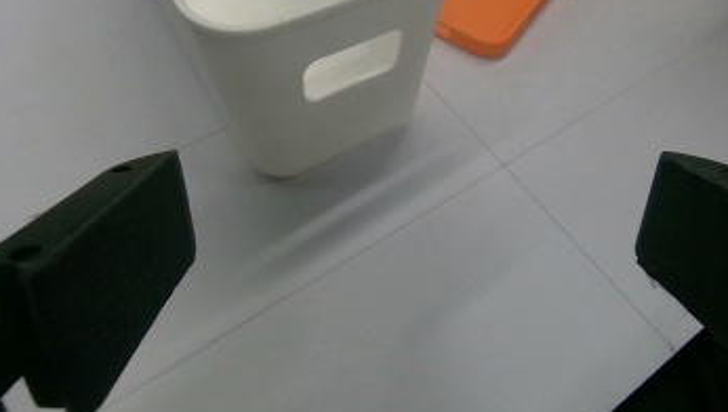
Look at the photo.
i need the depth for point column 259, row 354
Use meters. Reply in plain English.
In camera coordinates, point column 259, row 354 has a depth of 0.180 m.
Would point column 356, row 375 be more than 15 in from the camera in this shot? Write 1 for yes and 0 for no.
0
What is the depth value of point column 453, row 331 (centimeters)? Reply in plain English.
In this image, the depth of point column 453, row 331 is roughly 18.5 cm.
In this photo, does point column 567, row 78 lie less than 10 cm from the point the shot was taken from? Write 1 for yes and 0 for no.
0
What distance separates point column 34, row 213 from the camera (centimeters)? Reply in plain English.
In camera coordinates, point column 34, row 213 has a depth of 20.6 cm.
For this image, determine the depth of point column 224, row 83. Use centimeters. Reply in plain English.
Point column 224, row 83 sits 15.5 cm from the camera.
